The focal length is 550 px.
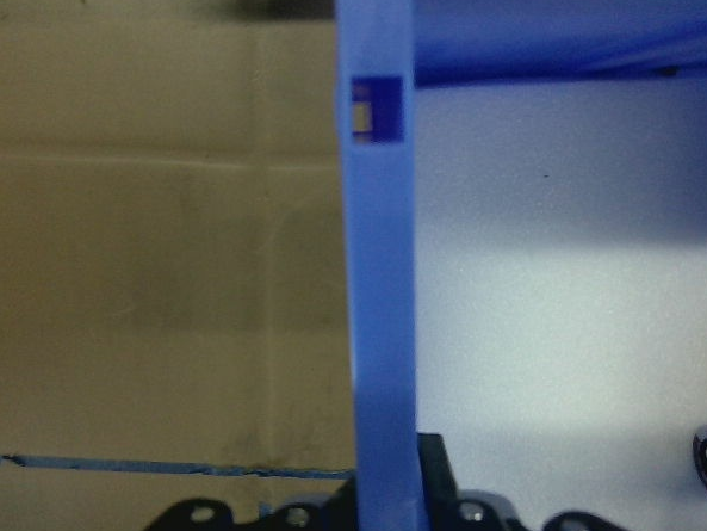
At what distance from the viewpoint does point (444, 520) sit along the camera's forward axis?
0.111m

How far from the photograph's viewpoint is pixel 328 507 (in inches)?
4.57

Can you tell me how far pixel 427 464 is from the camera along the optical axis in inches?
5.38

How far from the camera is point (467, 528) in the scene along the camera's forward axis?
0.107 m
